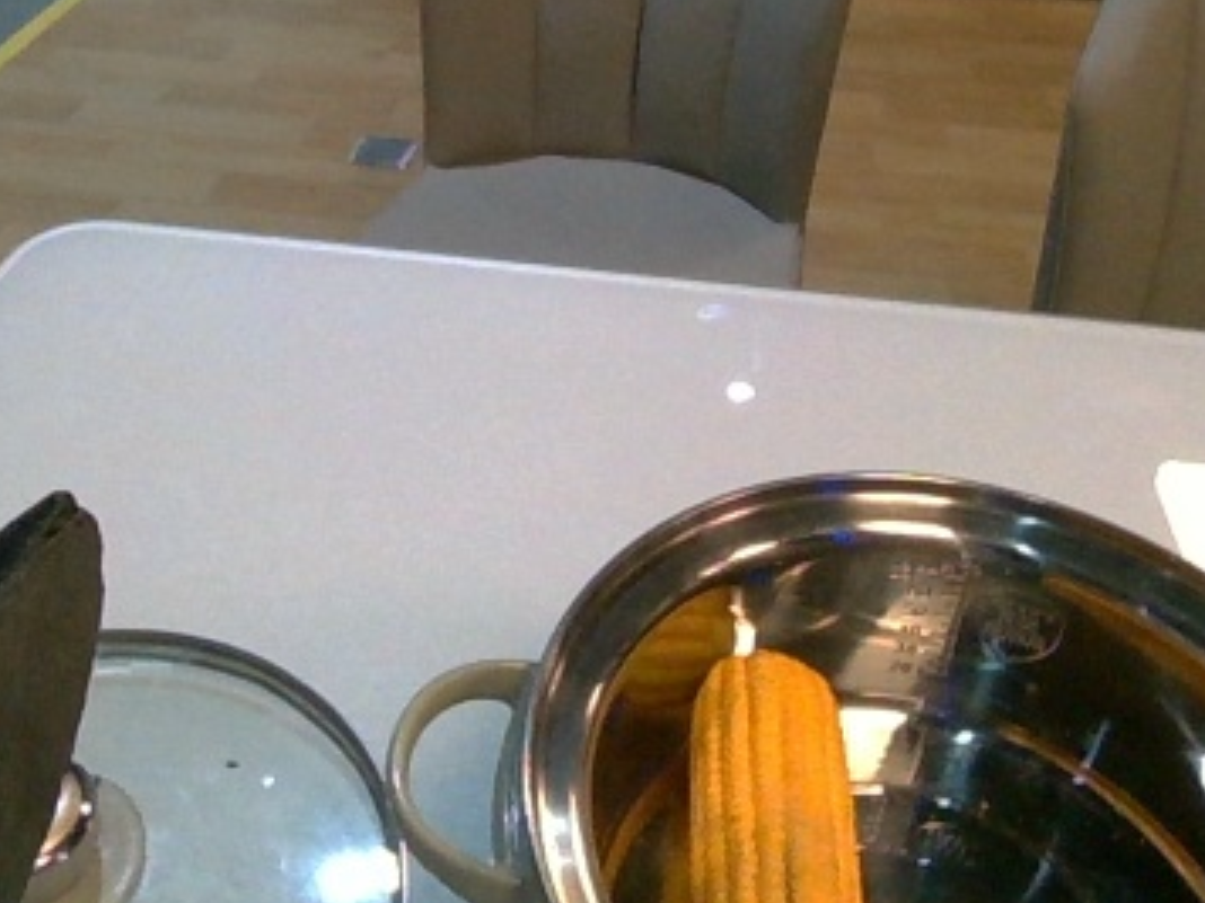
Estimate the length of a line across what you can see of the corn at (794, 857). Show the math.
Real span ≈ 4.4 cm
Endpoints: (691, 860), (857, 856)
Span in the image = √((857 − 691)² + (860 − 856)²) = 166 px
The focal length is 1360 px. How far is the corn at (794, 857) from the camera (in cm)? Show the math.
Distance from the camera = focal length × real span ÷ span in the image = 1360 × 4.4 ÷ 166 = 36.0 cm
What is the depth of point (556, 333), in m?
0.771
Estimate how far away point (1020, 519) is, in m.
0.428
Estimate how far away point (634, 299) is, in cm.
80.5
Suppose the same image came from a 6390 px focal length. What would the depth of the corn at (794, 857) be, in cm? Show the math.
Distance from the camera = focal length × real span ÷ span in the image = 6390 × 4.4 ÷ 166 = 169.4 cm
